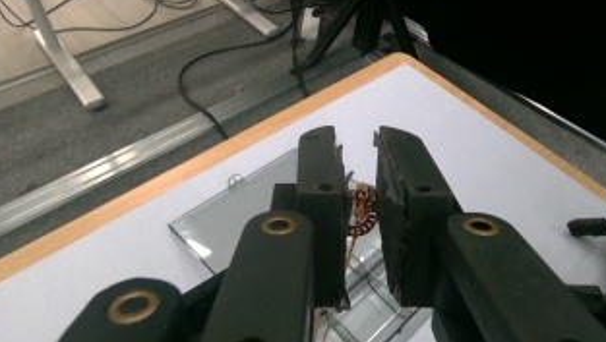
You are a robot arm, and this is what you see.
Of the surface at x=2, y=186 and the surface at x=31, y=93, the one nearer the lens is the surface at x=2, y=186.
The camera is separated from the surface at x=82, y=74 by 1.52 m.
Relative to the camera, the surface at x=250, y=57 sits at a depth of 1.73 m.
